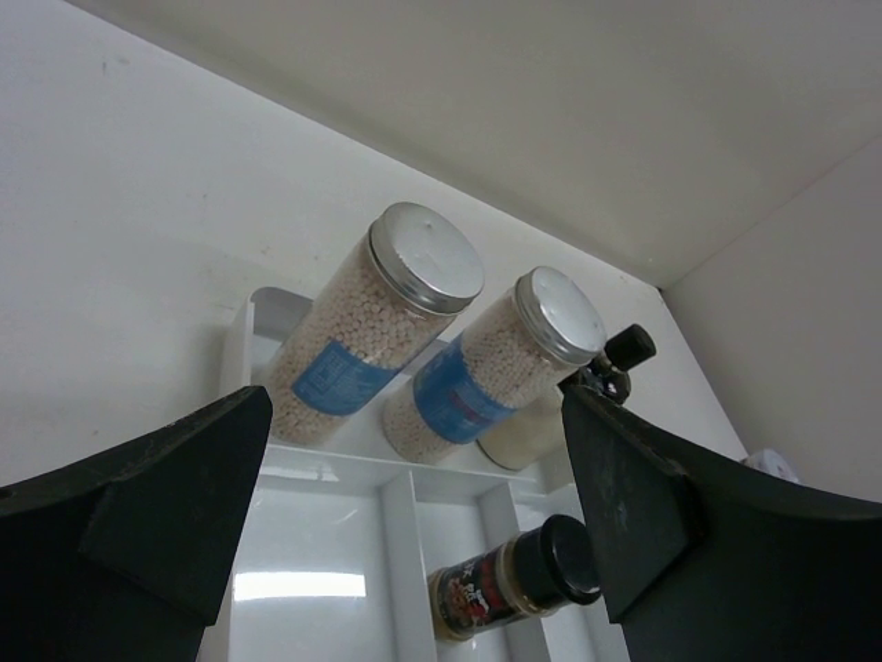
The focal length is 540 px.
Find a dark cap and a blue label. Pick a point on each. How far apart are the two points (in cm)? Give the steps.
Dark cap: pixel (629, 348), depth ≈ 34.5 cm
Blue label: pixel (455, 407), depth ≈ 32.1 cm
Offset in the image plane ≈ 11.8 cm
Depth offset = 34.5 − 32.1 = 2.4 cm
Total distance = √(offset in the image plane² + depth offset²) = √(11.8² + 2.4²) = 12.0 cm
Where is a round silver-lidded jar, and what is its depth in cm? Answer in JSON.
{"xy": [411, 275], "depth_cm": 22.6}
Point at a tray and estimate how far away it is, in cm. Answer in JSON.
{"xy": [350, 524], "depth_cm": 30.8}
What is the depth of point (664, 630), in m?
0.085
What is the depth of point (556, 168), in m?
0.688
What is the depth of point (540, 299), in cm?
27.8
